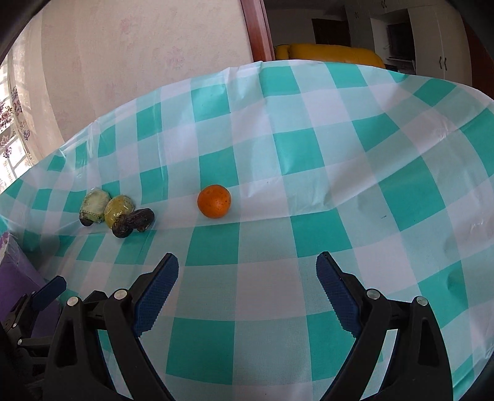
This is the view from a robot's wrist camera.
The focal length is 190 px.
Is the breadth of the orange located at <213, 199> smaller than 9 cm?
Yes.
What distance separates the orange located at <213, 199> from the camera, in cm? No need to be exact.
Estimated at 21 cm.
